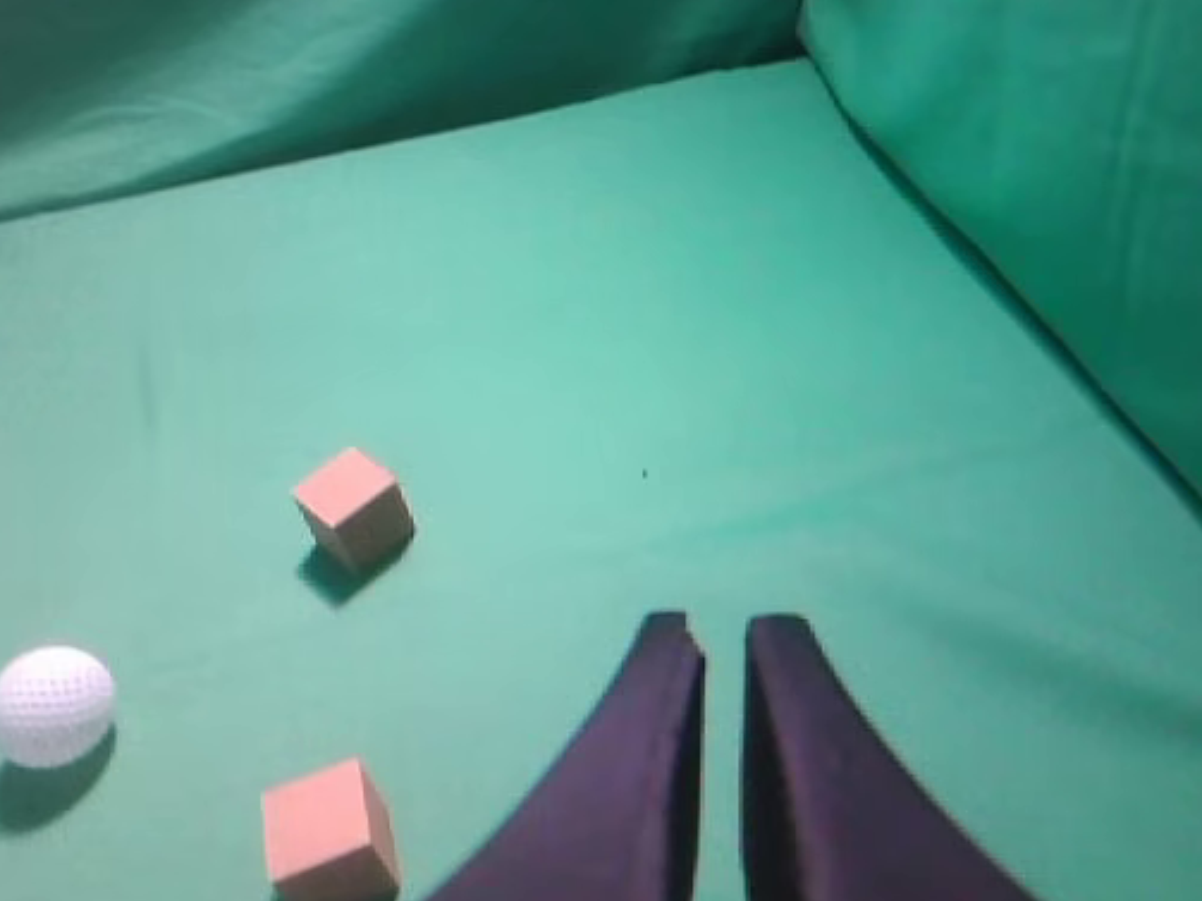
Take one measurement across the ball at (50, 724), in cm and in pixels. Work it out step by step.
Real size ≈ 4.0 cm
Edge pixels: (50, 646), (50, 768)
Size in the image = 768 − 646 = 122 px
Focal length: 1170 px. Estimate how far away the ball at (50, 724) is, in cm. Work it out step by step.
Depth = focal length × real size ÷ size in the image = 1170 × 4.0 ÷ 122 = 38.4 cm
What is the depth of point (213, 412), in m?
0.55
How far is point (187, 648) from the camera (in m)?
0.45
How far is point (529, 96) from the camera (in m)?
0.76
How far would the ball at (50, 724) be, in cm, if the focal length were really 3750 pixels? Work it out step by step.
Depth = focal length × real size ÷ size in the image = 3750 × 4.0 ÷ 122 = 123.0 cm
